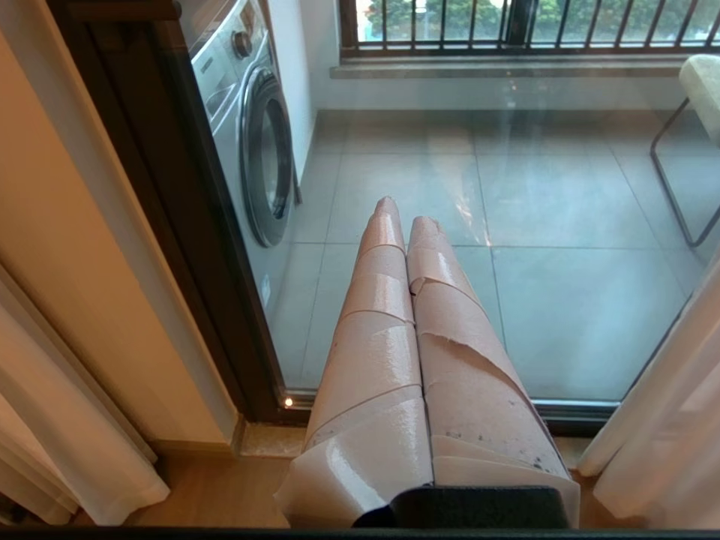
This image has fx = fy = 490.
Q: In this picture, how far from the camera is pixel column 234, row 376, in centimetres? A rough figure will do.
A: 110
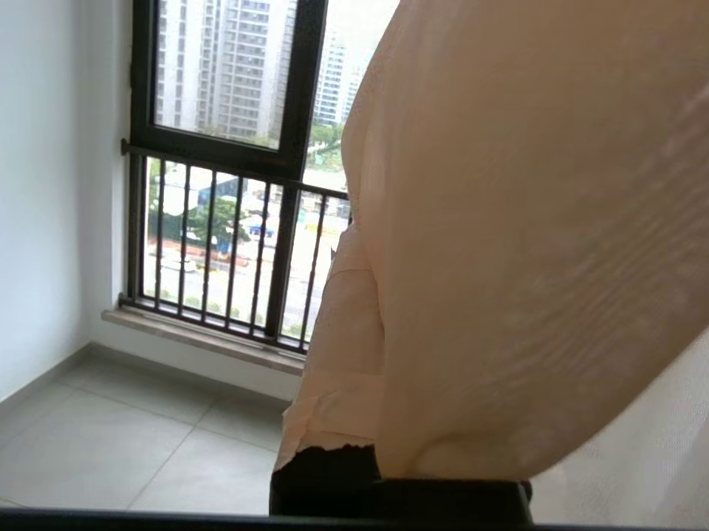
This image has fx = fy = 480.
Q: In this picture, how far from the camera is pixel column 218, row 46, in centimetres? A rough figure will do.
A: 183
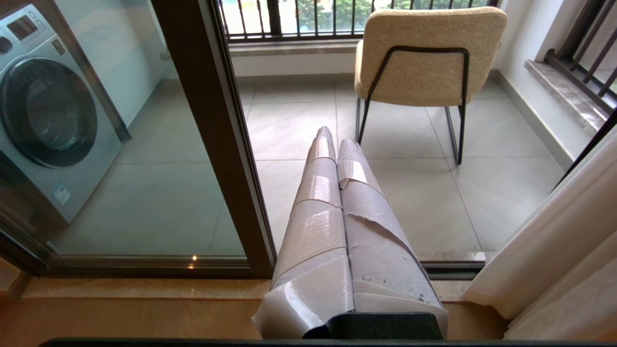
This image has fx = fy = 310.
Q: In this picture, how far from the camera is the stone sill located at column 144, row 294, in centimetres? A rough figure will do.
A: 122
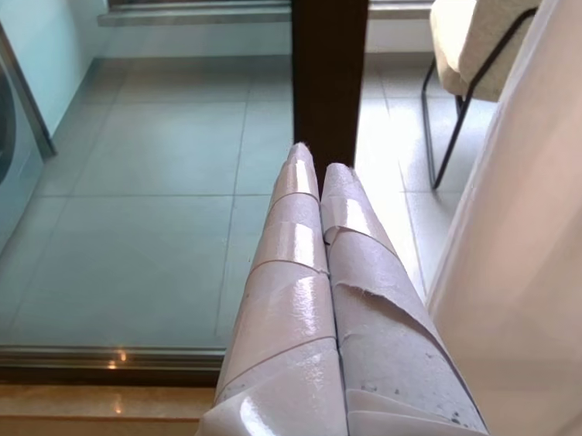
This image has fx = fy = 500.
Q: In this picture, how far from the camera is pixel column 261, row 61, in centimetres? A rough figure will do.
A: 60
